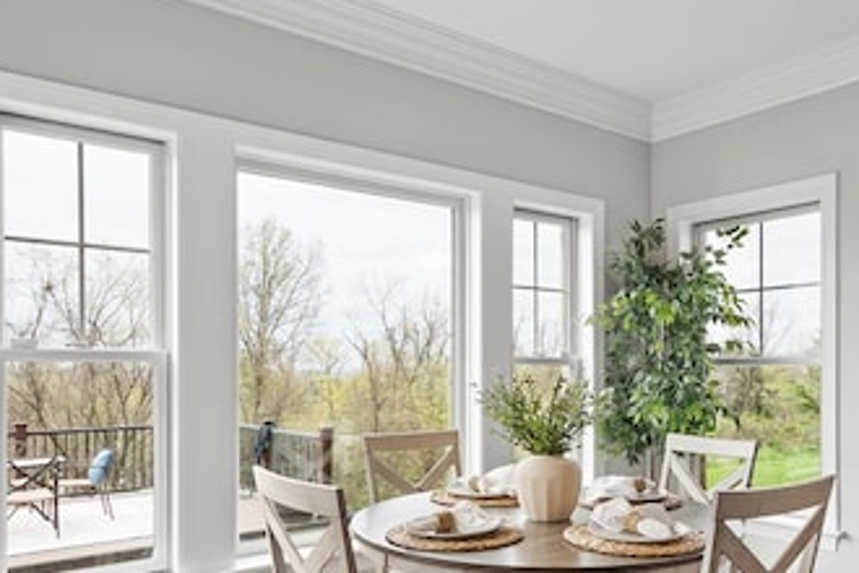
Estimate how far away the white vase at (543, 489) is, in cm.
229.3
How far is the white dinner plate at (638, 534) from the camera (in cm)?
196.5
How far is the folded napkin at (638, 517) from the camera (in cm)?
201.0
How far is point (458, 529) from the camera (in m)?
2.03
